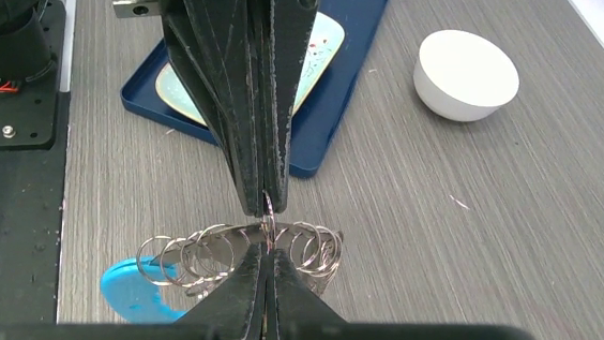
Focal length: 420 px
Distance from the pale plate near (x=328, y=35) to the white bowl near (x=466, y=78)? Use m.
~0.164 m
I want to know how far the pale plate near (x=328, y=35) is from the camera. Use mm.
~480 mm
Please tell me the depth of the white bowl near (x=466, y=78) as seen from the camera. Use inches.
~18.6 in
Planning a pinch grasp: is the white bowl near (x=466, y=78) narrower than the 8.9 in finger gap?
Yes
